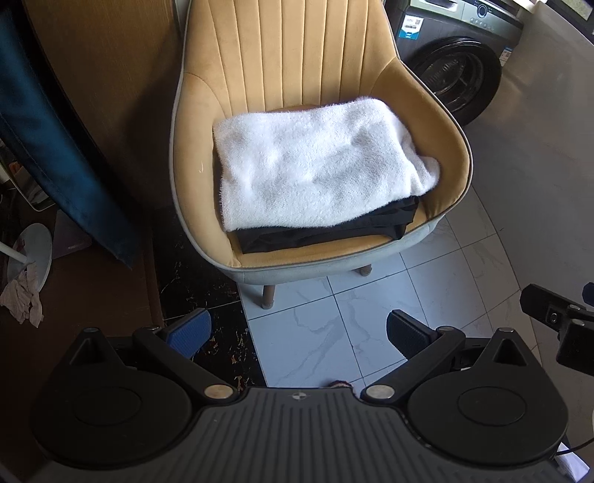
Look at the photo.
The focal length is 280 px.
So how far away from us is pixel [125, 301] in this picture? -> 85 cm
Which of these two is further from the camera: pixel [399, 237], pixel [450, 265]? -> Pixel [450, 265]
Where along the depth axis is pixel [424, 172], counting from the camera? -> 50 cm
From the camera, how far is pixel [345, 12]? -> 45 cm
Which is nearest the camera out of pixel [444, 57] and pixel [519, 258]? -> Pixel [444, 57]
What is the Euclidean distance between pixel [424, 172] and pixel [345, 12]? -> 40 cm
